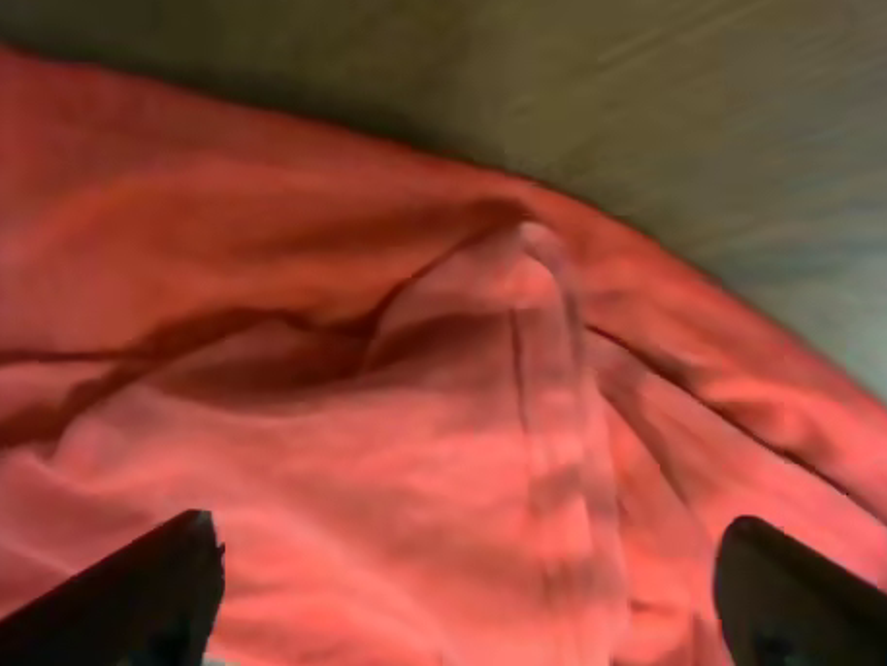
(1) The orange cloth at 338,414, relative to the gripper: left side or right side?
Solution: left
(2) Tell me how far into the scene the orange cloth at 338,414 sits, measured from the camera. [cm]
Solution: 22.4
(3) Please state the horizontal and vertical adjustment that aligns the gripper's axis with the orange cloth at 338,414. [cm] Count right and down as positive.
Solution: [-4.7, 5.5]
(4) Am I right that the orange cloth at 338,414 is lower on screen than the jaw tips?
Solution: no
